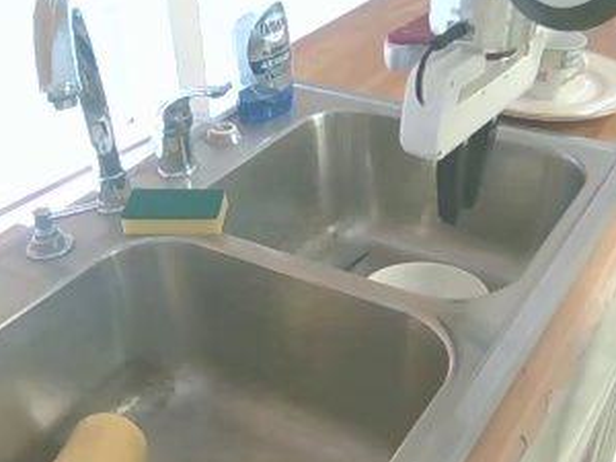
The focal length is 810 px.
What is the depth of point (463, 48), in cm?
64.7
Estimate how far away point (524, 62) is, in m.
0.735
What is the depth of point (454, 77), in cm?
62.1
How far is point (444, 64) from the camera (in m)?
0.619
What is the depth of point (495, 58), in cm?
65.9
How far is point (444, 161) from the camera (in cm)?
71.2
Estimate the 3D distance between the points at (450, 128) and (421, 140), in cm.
2.8
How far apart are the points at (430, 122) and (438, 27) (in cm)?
8.6
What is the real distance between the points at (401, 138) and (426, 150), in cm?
2.3
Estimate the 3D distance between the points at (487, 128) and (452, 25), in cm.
12.6
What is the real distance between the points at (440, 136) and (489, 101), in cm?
8.8
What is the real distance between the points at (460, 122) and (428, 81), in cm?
5.8
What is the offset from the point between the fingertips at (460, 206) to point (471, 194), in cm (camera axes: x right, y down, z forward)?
1.1, -1.2, 0.8
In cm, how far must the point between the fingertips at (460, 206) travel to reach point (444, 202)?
3.4
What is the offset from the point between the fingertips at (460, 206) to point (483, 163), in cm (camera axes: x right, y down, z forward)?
1.8, -3.9, -1.6
